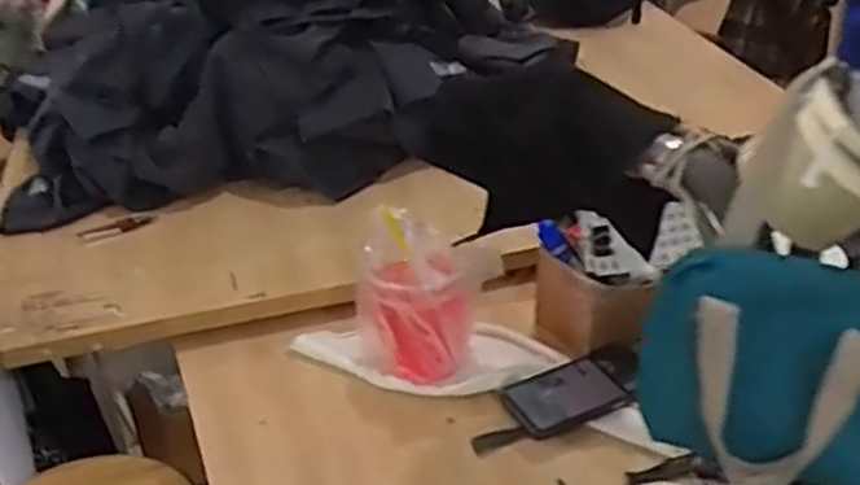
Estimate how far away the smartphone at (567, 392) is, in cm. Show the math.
Edge pixels: (507, 411), (636, 359)
True size across the view ~ 14.3 cm
Size in pixels = sqrt((636 - 507)**2 + (411 - 359)**2) = 139 px
Focal length ~ 920 px
Depth = focal length * true size / size in pixels = 920 * 14.3 / 139 = 94.6 cm
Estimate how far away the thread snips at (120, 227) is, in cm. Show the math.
Edge pixels: (78, 238), (155, 216)
True size across the view ~ 10.4 cm
Size in pixels = sqrt((155 - 78)**2 + (238 - 216)**2) = 80 px
Depth = focal length * true size / size in pixels = 920 * 10.4 / 80 = 119.6 cm
